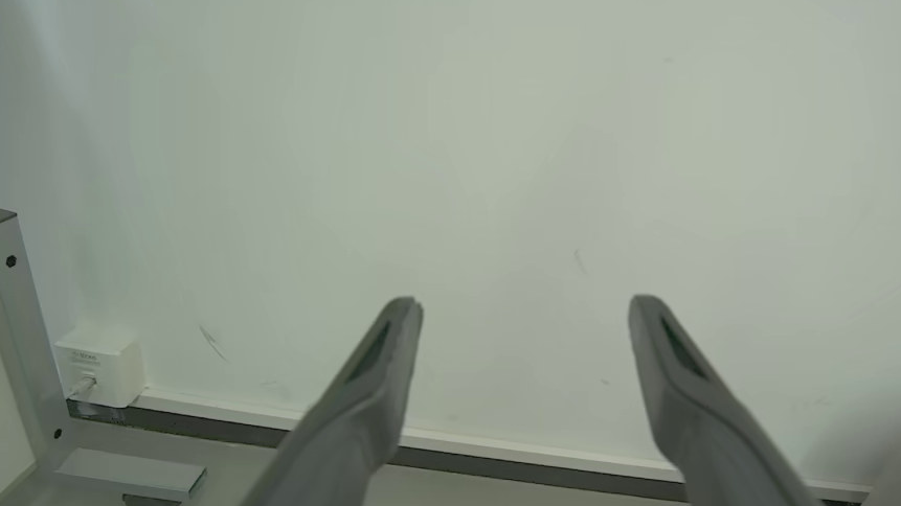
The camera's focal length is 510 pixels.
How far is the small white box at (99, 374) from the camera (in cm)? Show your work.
True size ≈ 10.4 cm
Edge pixels: (99, 328), (99, 404)
Size in the image = 404 − 328 = 76 px
Distance = focal length × true size ÷ size in the image = 510 × 10.4 ÷ 76 = 69.8 cm
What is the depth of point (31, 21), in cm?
53.5
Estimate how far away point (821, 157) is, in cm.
57.2
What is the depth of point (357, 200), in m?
0.608
